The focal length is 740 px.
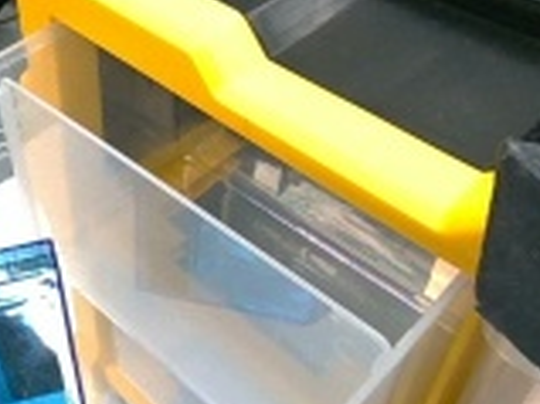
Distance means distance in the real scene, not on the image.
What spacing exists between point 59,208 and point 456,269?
10.7 cm

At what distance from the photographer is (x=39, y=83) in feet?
0.630

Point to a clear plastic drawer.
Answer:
[154,286]

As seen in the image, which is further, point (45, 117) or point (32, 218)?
point (32, 218)

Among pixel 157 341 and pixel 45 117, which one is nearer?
pixel 45 117

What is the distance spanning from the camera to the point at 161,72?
0.543 feet

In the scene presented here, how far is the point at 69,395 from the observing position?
15.5cm

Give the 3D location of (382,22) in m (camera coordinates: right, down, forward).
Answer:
(0.025, -0.042, 0.177)

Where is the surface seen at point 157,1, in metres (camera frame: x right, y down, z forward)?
(-0.026, -0.046, 0.164)

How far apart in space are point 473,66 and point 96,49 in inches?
3.73

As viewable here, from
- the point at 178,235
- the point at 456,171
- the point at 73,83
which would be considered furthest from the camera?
the point at 73,83

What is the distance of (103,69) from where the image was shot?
0.655 feet

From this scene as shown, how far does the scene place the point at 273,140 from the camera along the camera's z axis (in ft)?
0.500

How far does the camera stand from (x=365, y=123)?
14.9cm

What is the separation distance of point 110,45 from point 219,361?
8.5 centimetres

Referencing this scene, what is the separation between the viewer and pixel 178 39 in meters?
0.157

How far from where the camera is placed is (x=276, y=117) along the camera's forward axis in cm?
15.1

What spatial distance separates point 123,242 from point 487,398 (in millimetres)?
88
